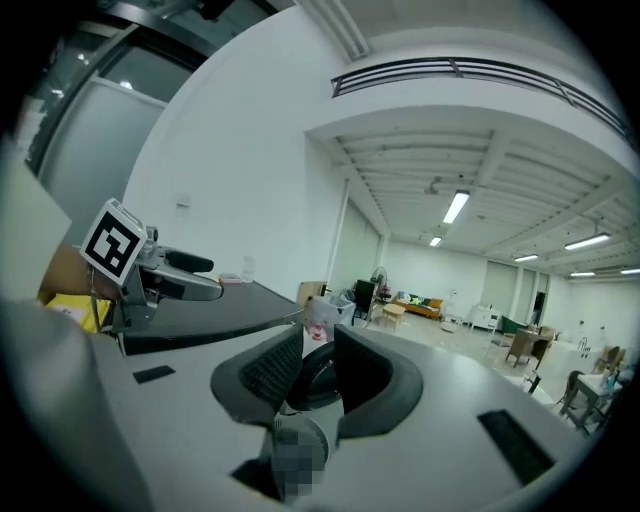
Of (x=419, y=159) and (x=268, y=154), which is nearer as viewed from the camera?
(x=268, y=154)

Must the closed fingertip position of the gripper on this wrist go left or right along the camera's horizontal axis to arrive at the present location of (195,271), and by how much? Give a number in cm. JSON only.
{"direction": "left", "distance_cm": 22.9}

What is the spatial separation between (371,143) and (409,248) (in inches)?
189.59

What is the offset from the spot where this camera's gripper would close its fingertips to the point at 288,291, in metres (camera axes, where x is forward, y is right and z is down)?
(1.578, -0.359, 0.390)

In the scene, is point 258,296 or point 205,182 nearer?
point 258,296

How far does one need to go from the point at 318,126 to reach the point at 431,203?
2584mm

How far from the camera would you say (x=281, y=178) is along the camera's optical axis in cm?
132.4

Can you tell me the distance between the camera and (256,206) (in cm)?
117.9

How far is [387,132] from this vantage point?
138.8cm

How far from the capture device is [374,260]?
517.1 centimetres

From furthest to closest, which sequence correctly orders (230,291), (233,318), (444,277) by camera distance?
(444,277), (230,291), (233,318)

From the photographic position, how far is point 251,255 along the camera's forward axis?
1.222 metres

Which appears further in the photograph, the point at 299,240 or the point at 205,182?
the point at 299,240

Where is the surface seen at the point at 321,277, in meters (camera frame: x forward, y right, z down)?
(2.225, 0.018, 0.364)

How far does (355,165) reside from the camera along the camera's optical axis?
2238 mm

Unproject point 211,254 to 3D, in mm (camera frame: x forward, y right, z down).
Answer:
(944, -779, 10)

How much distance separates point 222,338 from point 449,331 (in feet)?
17.685

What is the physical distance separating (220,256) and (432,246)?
626.5cm

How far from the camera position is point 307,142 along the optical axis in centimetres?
148.9

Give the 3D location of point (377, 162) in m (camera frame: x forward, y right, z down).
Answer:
(1.998, 0.865, -1.372)

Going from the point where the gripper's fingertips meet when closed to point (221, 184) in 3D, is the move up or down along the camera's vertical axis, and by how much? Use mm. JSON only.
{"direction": "up", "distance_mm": 541}

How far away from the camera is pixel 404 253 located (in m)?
5.442

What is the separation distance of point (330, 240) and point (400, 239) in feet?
14.885

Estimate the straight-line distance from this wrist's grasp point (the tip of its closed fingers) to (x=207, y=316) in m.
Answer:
0.424

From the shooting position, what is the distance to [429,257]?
4.878 meters

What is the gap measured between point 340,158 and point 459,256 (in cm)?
540.9

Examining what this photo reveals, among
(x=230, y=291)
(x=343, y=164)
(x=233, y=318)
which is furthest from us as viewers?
(x=343, y=164)
